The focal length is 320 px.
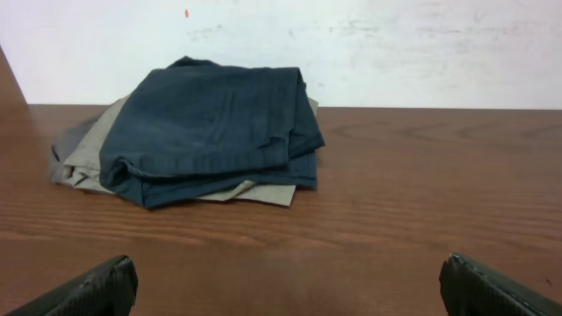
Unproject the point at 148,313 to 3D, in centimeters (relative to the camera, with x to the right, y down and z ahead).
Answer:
(-10.9, 12.8, 26.7)

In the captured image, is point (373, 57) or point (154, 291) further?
point (373, 57)

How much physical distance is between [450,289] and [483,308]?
14 millimetres

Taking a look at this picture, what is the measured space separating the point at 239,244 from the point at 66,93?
21.61 inches

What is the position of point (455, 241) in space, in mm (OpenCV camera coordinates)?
(178, 85, 323)

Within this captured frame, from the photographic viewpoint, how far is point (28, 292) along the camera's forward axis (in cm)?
28.7

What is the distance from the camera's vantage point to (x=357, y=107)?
61.4 centimetres

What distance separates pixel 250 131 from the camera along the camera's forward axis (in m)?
0.404

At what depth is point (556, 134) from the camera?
0.509m

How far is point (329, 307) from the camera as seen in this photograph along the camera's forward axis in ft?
0.874

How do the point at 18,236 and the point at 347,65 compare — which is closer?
the point at 18,236

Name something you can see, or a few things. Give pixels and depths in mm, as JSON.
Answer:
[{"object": "white wall", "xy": [417, 29], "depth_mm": 534}]

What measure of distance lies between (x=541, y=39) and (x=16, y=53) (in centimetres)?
94.2

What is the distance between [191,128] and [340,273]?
0.251m

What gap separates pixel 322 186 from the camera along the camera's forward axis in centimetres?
40.6

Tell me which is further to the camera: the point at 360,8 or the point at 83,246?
the point at 360,8

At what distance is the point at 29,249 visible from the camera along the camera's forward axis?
1.085 ft

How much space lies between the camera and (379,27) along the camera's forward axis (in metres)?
0.537
